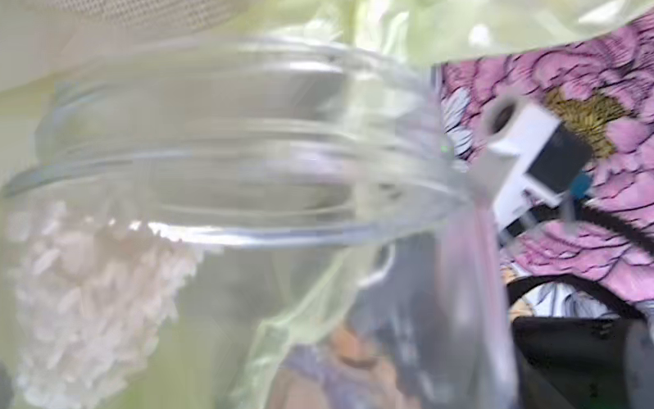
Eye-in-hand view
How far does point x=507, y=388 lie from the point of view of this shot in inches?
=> 3.6
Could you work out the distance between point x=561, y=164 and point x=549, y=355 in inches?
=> 3.6
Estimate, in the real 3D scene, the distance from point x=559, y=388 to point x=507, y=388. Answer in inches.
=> 9.6
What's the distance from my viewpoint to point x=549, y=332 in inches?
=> 12.9
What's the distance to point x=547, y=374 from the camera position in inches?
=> 12.6
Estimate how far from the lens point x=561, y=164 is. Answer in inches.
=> 12.3
